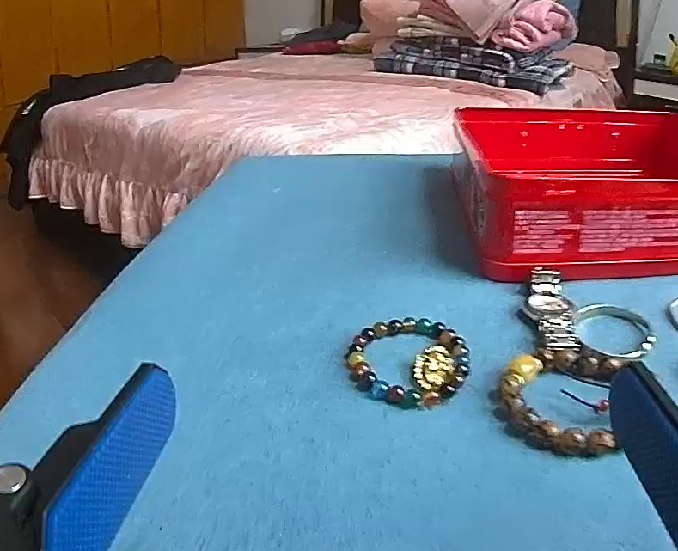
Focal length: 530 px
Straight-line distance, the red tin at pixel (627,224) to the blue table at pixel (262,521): 26.1 centimetres.
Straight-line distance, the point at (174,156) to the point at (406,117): 47.1 centimetres.
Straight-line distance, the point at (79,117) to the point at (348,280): 133.0 centimetres.
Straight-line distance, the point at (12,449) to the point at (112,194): 113.5 centimetres.
